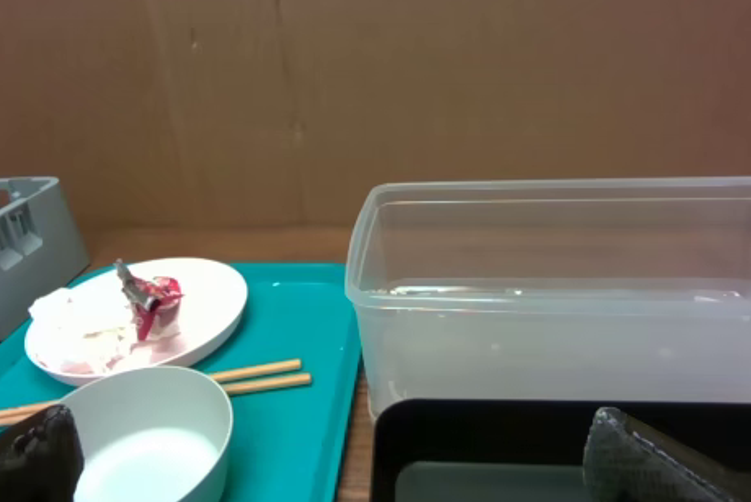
In this picture, the teal tray @ (x=296, y=322) is positioned, with respect to the bowl @ (x=151, y=412), to the right.
In distance from the camera, the white plate @ (x=213, y=283) compared with the bowl @ (x=151, y=412) is farther.
For the bowl @ (x=151, y=412) versus the white plate @ (x=213, y=283) in the camera frame, the vertical direction is down.
The teal tray @ (x=296, y=322) is the target; the vertical direction the bowl @ (x=151, y=412) needs to travel in the image is up.
To align with the gripper, the white plate @ (x=213, y=283) must be shifted in the image frame to the right.
